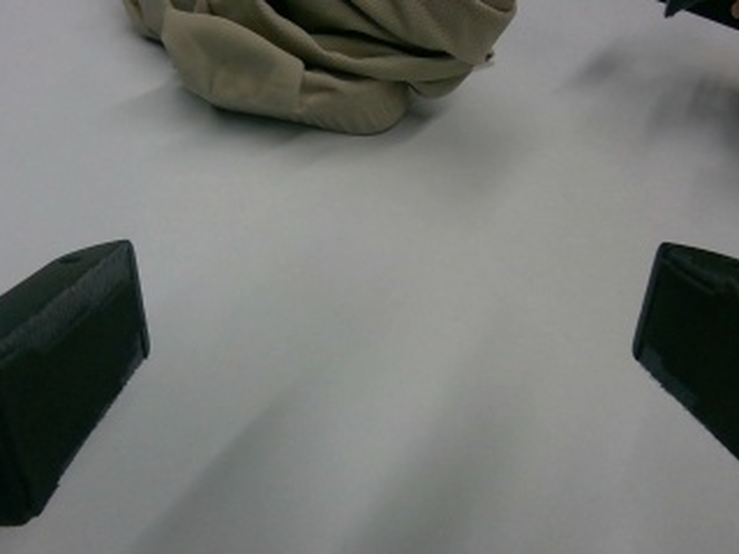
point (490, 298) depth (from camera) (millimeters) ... 168
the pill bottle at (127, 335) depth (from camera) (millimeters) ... No pill bottle in this image.
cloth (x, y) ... (326, 58)
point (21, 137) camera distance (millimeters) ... 177
